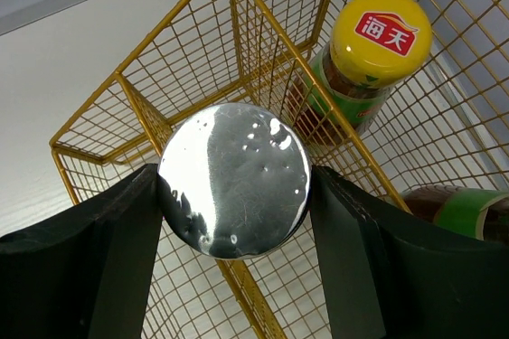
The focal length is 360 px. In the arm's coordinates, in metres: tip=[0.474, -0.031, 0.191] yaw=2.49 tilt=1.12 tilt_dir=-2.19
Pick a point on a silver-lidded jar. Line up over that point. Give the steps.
Silver-lidded jar: at (235, 165)
Where the gripper would land: (235, 173)
Error right in the image ≈ 0.003 m
Error up in the image ≈ -0.001 m
Image right, in the arm's axes = (cos(yaw), sin(yaw)) = (cos(2.49), sin(2.49)) = (-0.795, 0.606)
Image up, in the arm's axes = (-sin(yaw), cos(yaw)) = (-0.606, -0.795)
Move = error right · image right + error up · image up = 0.003 · (-0.795, 0.606) + (-0.001) · (-0.606, -0.795) = (-0.002, 0.003) m
New position = tip + move = (0.474, -0.031) + (-0.002, 0.003) = (0.472, -0.028) m
Distance to move = √((-0.002)² + 0.003²) = 0.004 m
Lined up before moving (within 0.02 m)? 0.004 < 0.02, so yes
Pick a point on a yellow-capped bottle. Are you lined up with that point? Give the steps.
Yellow-capped bottle: at (380, 43)
Where the gripper would land: (235, 173)
Error right in the image ≈ 0.053 m
Error up in the image ≈ 0.038 m
Image right, in the arm's axes = (cos(yaw), sin(yaw)) = (cos(2.49), sin(2.49)) = (-0.795, 0.606)
Image up, in the arm's axes = (-sin(yaw), cos(yaw)) = (-0.606, -0.795)
Move = error right · image right + error up · image up = 0.053 · (-0.795, 0.606) + 0.038 · (-0.606, -0.795) = (-0.065, 0.002) m
New position = tip + move = (0.474, -0.031) + (-0.065, 0.002) = (0.409, -0.029) m
Distance to move = √((-0.065)² + 0.002²) = 0.065 m
Lined up (within 0.02 m)? 0.065 ≥ 0.02, so no
